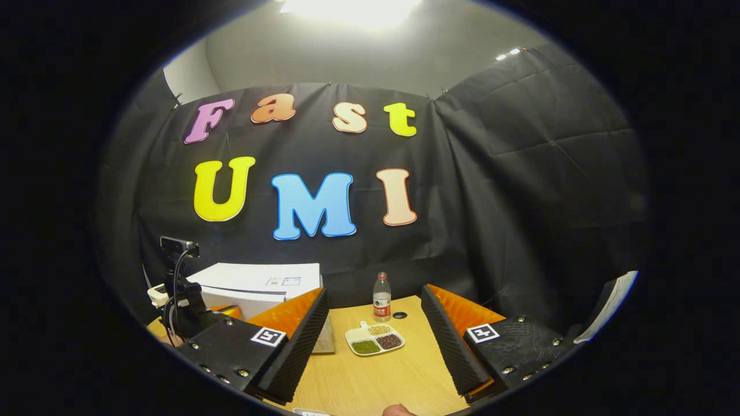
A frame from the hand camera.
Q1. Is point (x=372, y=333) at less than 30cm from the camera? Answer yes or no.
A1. No

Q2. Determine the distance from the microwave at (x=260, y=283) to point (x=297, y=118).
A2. They're about 81.6cm apart.

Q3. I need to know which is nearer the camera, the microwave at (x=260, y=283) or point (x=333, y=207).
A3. Closer: the microwave at (x=260, y=283)

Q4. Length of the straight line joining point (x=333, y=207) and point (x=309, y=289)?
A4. roughly 43.4cm

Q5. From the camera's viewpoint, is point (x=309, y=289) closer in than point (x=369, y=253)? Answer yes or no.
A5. Yes

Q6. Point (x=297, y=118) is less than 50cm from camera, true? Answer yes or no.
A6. No

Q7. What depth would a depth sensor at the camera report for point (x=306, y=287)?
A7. Its depth is about 38.9cm.

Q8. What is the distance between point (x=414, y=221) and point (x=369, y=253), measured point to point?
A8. ~27.6cm

